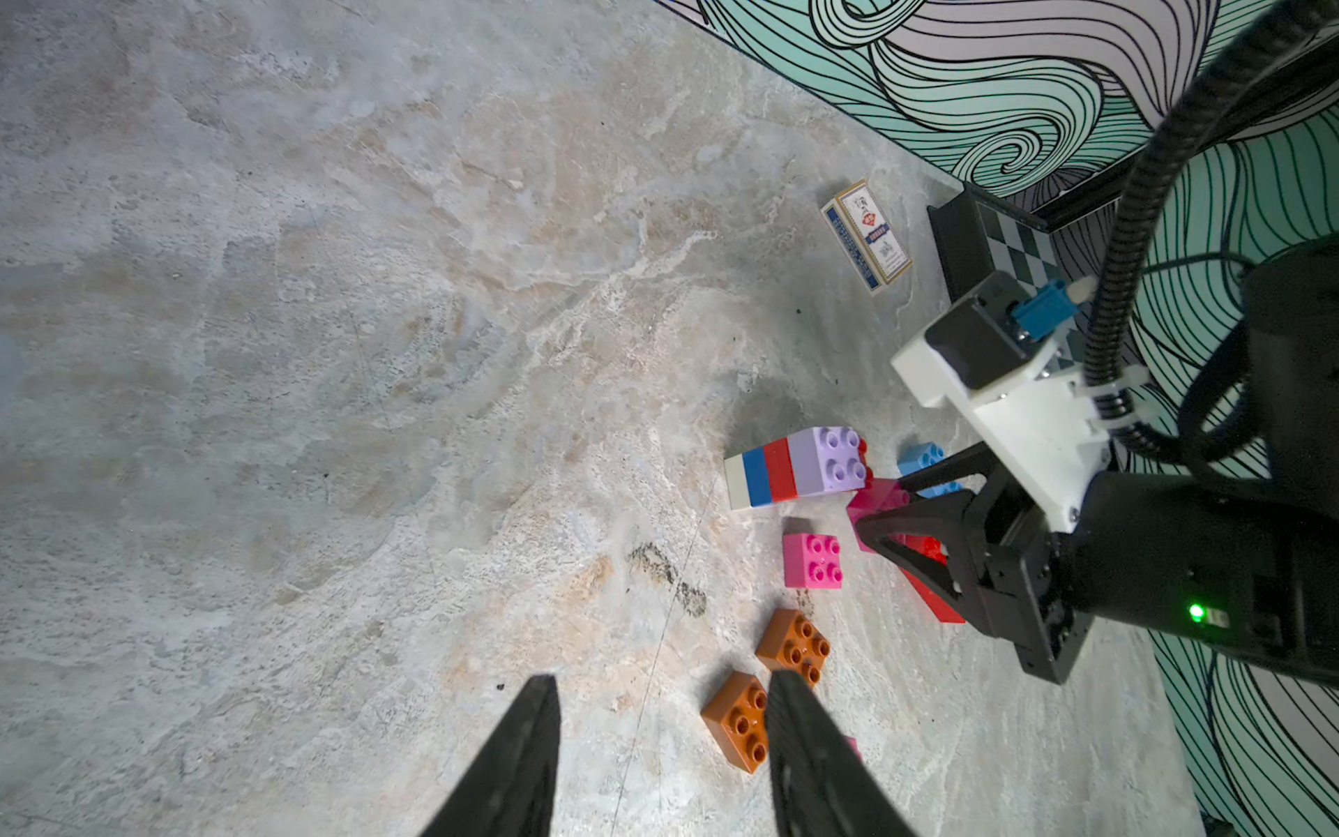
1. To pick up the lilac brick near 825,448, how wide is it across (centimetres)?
~3.6 centimetres.
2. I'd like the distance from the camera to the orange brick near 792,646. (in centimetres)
~27.3 centimetres.
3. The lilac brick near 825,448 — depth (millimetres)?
~247 millimetres.
